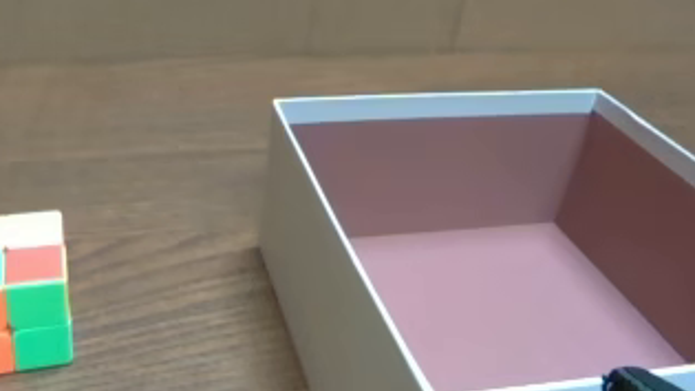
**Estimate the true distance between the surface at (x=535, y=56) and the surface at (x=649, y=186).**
0.348m

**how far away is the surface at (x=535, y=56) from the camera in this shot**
0.709m

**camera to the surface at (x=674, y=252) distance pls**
0.380m

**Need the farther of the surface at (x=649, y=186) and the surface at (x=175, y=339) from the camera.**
the surface at (x=649, y=186)

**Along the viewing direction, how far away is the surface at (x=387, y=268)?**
0.404m

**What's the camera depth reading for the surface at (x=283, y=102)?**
0.354m

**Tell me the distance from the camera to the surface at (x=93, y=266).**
0.366m

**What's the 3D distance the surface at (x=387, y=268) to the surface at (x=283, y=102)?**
0.112m

